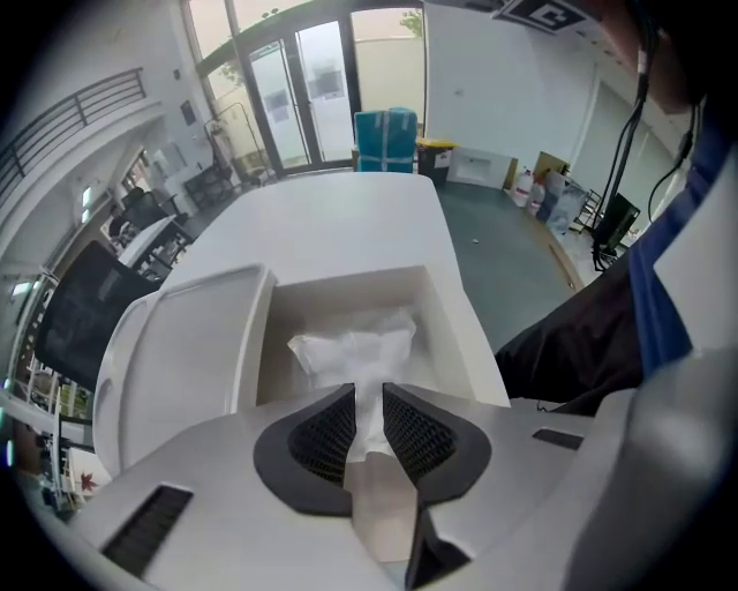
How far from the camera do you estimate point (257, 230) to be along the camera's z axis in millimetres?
296

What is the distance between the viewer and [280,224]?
0.942 ft

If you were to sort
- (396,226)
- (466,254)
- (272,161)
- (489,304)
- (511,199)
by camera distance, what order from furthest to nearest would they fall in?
(272,161) → (511,199) → (466,254) → (489,304) → (396,226)

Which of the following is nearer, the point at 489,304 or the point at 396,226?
the point at 396,226

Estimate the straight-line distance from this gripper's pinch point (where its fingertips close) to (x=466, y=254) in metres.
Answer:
1.290

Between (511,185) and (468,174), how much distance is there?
0.616 meters

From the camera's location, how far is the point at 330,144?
2169 mm

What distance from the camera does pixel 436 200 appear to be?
279 millimetres

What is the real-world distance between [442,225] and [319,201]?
24.4cm

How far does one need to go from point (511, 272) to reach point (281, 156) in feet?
11.745

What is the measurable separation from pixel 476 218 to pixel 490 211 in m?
0.248

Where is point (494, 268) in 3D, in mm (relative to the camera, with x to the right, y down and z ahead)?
(866, -191, 1038)

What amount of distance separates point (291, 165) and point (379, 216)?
336.9 centimetres

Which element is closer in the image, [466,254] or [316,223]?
[316,223]

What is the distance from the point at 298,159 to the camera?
2380 millimetres

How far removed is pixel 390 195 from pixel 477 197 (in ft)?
6.264

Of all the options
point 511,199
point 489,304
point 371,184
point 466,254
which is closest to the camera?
point 371,184

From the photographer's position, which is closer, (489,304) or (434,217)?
(434,217)

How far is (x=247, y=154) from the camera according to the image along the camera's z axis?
2176 millimetres

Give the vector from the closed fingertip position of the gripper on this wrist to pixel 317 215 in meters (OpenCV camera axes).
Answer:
(-0.098, -0.198, 0.178)

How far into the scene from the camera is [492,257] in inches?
42.75

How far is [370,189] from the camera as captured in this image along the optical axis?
0.332m

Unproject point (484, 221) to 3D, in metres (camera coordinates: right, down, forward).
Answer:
(1.050, -0.678, 1.326)

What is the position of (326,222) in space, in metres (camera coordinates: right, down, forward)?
(-0.068, -0.121, 0.268)

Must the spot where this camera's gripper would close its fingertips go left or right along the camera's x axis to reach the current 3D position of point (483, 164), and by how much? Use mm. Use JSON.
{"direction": "right", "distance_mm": 1370}

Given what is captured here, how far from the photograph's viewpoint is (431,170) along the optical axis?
1661 mm
